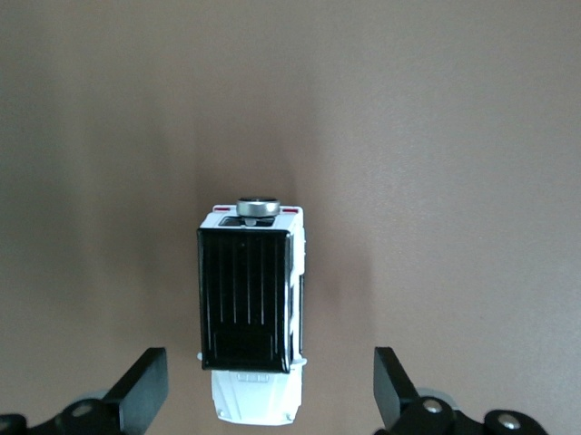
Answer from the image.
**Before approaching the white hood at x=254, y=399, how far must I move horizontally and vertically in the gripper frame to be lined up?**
Move 0.9 centimeters left and 2.6 centimeters down.

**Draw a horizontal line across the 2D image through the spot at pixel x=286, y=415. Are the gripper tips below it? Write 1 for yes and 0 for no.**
0.

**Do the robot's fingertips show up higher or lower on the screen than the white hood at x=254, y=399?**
In the photo, the robot's fingertips appear higher than the white hood at x=254, y=399.

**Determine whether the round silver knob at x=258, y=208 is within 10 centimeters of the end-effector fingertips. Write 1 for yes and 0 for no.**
1

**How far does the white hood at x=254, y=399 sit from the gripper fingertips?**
2.8 centimeters, roughly.

